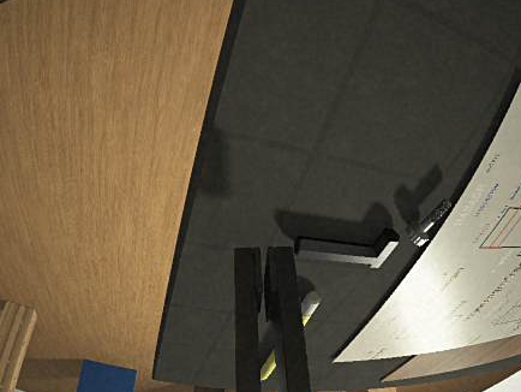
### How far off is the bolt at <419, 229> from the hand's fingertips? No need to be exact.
62 millimeters.

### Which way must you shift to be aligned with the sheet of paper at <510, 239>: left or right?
Right.

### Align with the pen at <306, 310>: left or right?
Right.

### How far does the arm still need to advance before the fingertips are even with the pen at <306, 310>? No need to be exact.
7 millimeters.

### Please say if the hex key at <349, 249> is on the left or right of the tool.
Right.

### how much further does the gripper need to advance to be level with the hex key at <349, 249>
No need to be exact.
9 millimeters.

